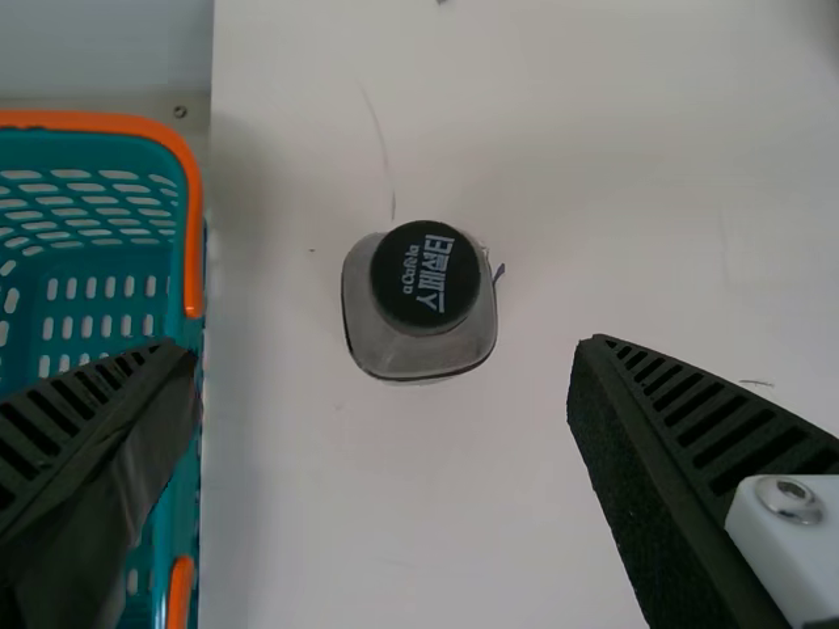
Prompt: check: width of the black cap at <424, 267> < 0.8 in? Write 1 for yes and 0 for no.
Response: 0

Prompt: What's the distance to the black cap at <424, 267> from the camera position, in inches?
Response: 7.0 in

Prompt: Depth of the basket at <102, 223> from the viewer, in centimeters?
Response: 42.3 cm

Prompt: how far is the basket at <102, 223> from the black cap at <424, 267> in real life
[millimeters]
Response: 366 mm

